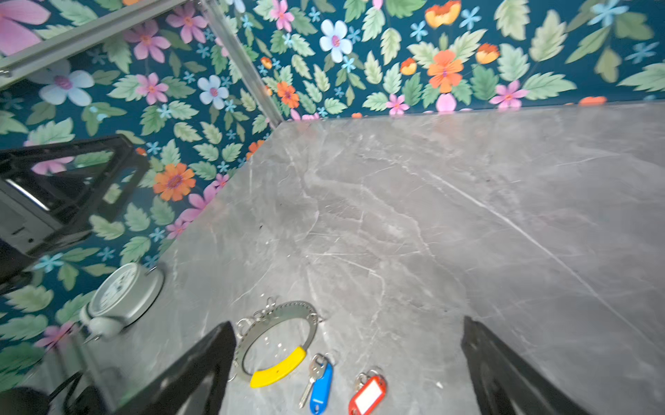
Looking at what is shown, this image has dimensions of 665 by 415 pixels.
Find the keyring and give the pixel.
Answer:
(279, 370)

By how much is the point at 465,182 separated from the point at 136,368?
2.056 ft

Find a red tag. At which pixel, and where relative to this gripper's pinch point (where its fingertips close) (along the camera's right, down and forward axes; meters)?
[367, 395], offset (0.022, 0.152, 0.163)

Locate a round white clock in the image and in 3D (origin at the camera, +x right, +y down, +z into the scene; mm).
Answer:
(122,287), at (-458, 166, 472)

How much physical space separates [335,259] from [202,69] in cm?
66.7

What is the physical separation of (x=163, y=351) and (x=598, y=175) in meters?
0.72

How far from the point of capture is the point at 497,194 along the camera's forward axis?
36.2 cm

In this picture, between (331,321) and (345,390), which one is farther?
(331,321)

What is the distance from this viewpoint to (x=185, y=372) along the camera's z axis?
74 mm

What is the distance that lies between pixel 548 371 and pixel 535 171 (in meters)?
0.26

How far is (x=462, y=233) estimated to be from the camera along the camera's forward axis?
341 millimetres

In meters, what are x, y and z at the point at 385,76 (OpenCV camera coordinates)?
(0.091, -0.287, 0.580)

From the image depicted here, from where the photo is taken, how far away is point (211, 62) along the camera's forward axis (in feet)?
2.28

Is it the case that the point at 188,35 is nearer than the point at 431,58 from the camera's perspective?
No

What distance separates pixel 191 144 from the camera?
67.7 centimetres

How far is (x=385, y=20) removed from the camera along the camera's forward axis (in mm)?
495

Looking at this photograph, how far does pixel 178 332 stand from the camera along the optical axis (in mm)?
408

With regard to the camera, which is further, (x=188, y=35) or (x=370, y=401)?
(x=188, y=35)

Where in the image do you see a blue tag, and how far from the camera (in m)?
(320, 386), 0.280 m

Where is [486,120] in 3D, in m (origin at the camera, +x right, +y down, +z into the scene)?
(0.277, -0.151, 0.474)

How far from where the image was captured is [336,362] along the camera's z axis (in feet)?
0.96
